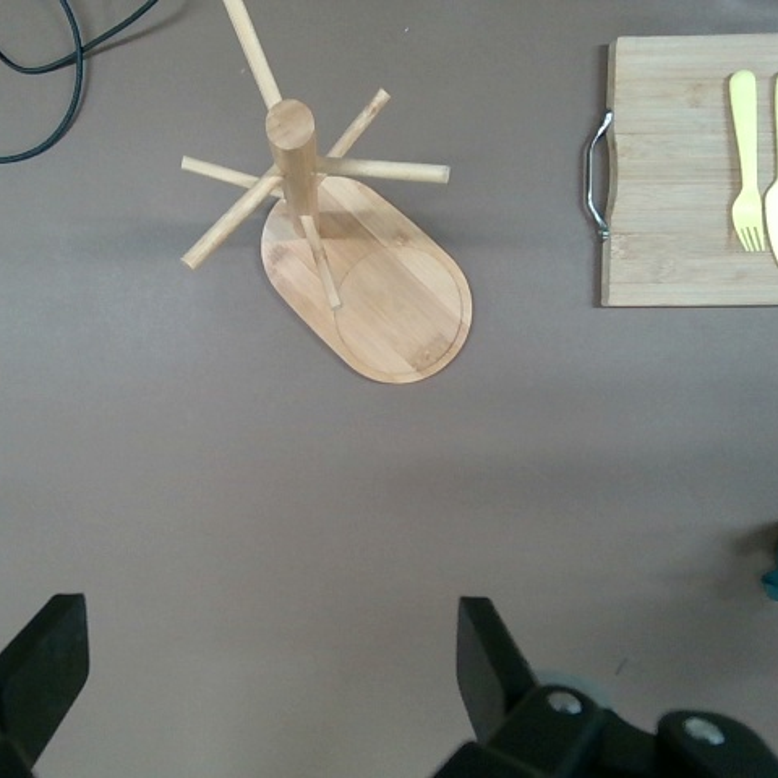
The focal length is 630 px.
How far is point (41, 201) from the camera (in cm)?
59.6
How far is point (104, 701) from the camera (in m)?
0.641
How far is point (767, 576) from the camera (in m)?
0.615
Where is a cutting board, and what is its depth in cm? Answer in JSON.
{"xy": [671, 252], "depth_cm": 57.4}
